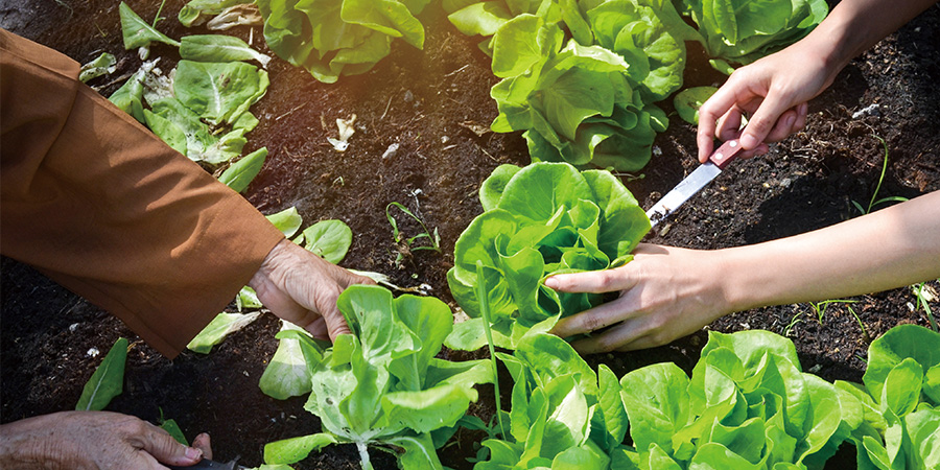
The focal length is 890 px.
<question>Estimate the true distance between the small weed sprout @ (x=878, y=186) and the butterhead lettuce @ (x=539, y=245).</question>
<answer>14.7 inches</answer>
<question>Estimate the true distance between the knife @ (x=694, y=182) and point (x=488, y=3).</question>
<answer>12.1 inches</answer>
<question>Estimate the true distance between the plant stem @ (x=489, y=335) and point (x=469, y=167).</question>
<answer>11.3 inches</answer>
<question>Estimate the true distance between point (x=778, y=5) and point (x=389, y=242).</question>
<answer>18.4 inches</answer>
